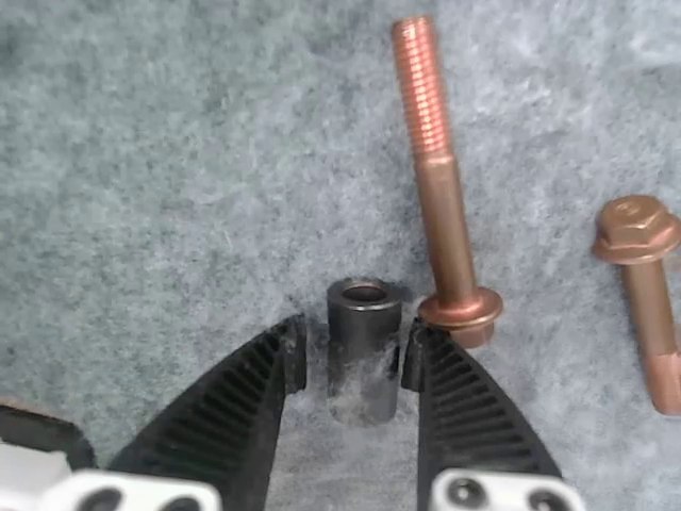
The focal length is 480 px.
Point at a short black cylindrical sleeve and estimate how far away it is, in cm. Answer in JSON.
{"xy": [364, 345], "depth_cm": 11.2}
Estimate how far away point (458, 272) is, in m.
0.121
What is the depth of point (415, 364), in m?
0.113
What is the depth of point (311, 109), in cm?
11.4
